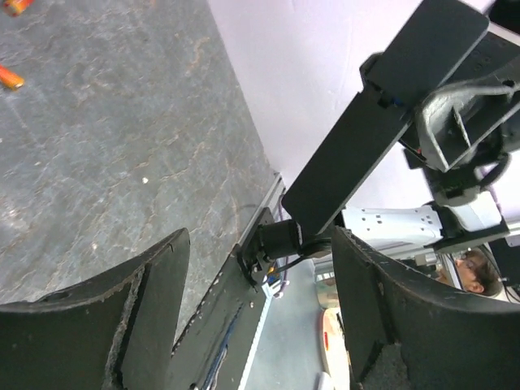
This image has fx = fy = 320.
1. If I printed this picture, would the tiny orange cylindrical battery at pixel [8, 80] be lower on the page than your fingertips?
No.
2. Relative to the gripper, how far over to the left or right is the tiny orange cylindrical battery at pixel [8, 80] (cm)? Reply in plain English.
Lining my fingers up with the tiny orange cylindrical battery at pixel [8, 80] takes a sideways move of 17.2 centimetres to the left.
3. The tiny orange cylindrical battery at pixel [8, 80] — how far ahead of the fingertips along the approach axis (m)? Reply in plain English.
The gripper's remaining advance to be level with the tiny orange cylindrical battery at pixel [8, 80] is 0.118 metres.
